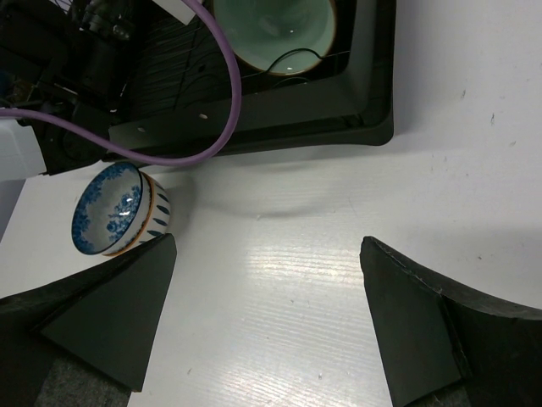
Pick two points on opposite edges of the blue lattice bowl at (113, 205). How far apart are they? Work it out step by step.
Actual size: about 11.6 cm
Edges: (89, 254), (136, 167)
Size in pixels = sqrt((136 - 89)^2 + (254 - 167)^2) = 99 px
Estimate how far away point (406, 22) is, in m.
0.366
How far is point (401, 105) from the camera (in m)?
0.335
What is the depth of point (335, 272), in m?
0.310
